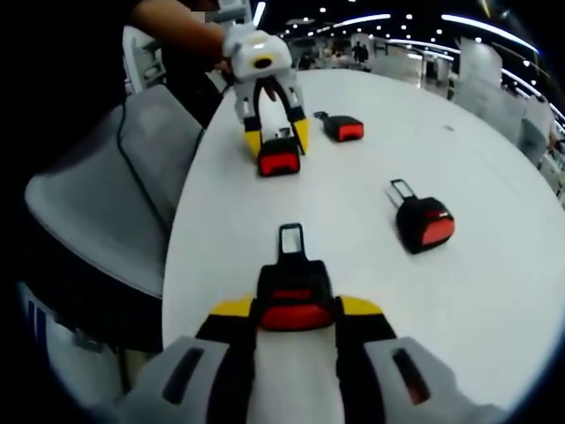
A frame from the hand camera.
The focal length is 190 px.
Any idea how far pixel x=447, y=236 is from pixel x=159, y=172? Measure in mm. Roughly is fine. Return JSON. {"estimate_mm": 379}
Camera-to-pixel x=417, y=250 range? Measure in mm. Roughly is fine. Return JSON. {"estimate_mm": 129}
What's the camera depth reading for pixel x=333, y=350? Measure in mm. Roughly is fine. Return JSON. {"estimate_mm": 100}
